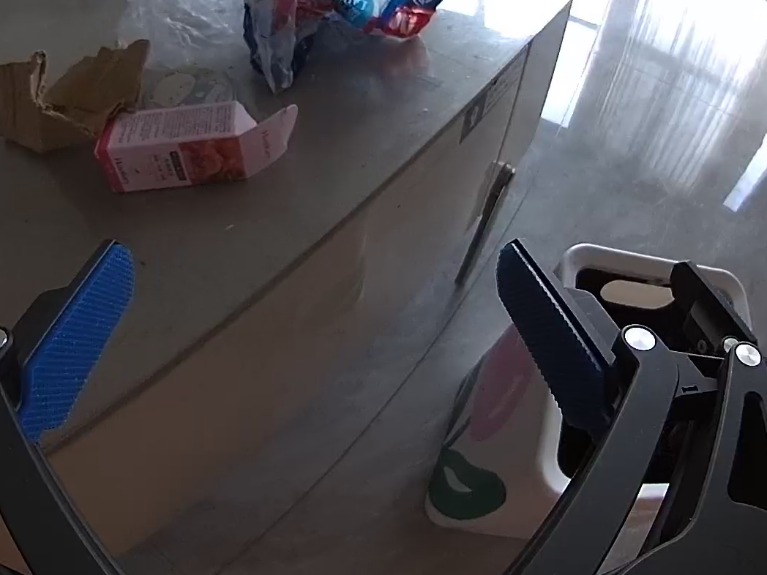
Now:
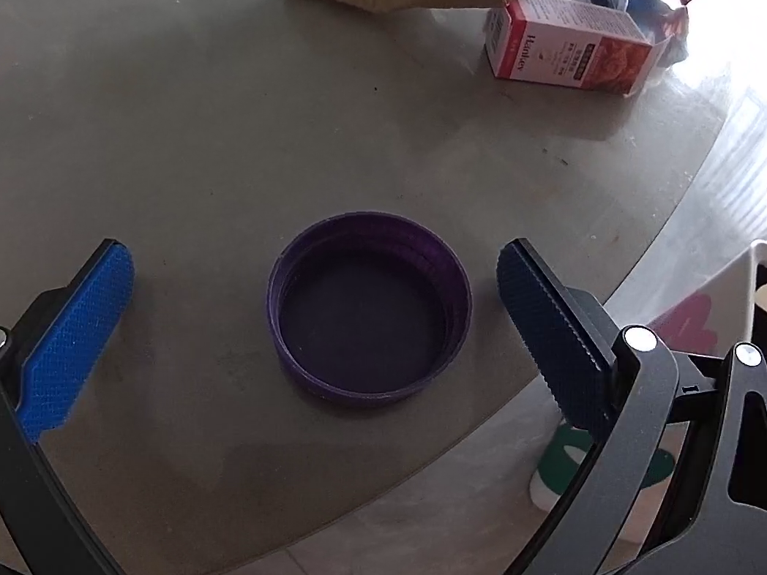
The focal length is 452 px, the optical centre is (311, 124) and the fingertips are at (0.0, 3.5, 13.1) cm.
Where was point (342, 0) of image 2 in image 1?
[24, 144]
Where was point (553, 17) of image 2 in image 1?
[136, 136]
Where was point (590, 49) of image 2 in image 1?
[174, 155]
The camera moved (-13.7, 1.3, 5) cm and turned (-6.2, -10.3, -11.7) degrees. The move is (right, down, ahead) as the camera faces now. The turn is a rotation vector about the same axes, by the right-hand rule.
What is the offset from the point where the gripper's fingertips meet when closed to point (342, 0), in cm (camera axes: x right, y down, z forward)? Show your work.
In image 1: (24, 144)
Lens distortion: too large to triangulate
Depth ≈ 20.3 cm
Right of the camera ≈ 1.5 cm
Down from the camera ≈ -5.7 cm
From the fingertips = (right, down, depth) − fingertips = (1.5, -5.7, 20.3) − (0.0, 3.5, 13.1) = (1.5, -9.2, 7.2) cm
Would closing now pinch that exact spot? no
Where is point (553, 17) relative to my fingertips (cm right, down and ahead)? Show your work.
In image 1: (136, 136)
Lens distortion: too large to triangulate
Depth ≈ 15.6 cm
Right of the camera ≈ 9.6 cm
Down from the camera ≈ -4.2 cm
From the fingertips = (right, down, depth) − fingertips = (9.6, -4.2, 15.6) − (0.0, 3.5, 13.1) = (9.6, -7.7, 2.5) cm
Would closing now pinch that exact spot? no
